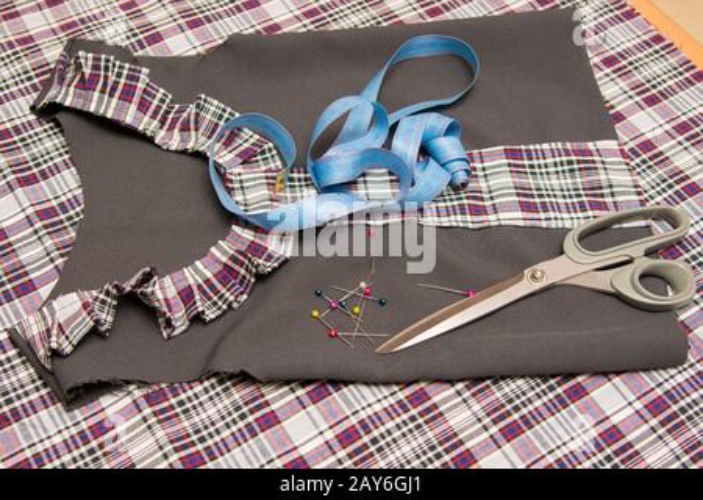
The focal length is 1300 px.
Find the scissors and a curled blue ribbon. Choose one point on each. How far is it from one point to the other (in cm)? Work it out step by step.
Scissors: pixel (577, 272), depth ≈ 89.7 cm
Curled blue ribbon: pixel (367, 147), depth ≈ 94.9 cm
Gap across the image ≈ 17.0 cm
Depth gap = 94.9 - 89.7 = 5.2 cm
Straight-line distance = sqrt(gap across the image^2 + depth gap^2) = sqrt(17.0^2 + 5.2^2) = 17.8 cm
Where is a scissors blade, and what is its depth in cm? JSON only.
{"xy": [480, 303], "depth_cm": 88.3}
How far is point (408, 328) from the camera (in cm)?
87.9
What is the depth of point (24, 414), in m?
0.880
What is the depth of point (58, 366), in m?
0.877
